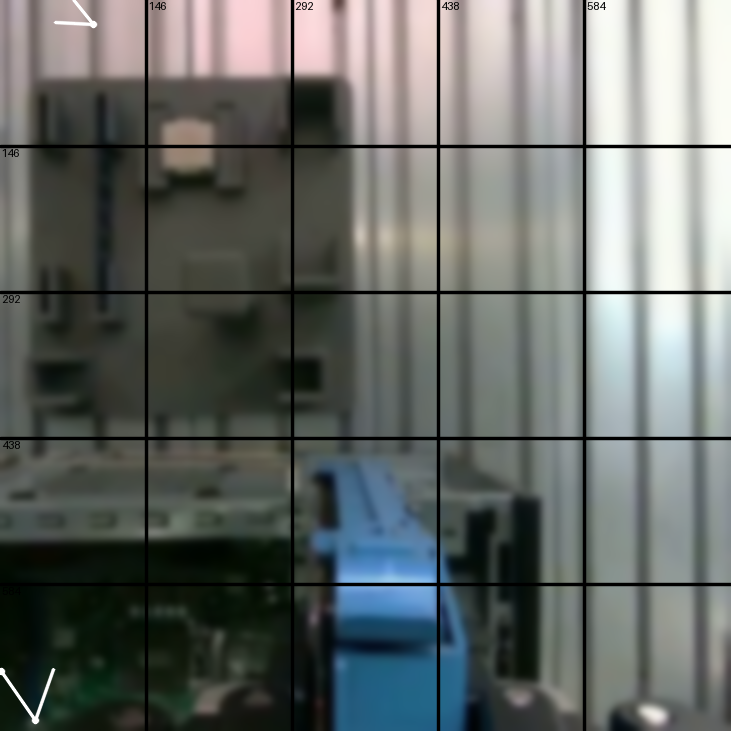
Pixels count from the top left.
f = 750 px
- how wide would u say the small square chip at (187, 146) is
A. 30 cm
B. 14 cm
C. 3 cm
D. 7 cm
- C. 3 cm
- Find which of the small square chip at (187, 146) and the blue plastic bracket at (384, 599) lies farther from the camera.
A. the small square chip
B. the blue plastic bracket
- A. the small square chip
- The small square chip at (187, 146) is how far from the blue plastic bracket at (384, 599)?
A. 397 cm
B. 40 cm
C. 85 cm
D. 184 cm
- B. 40 cm
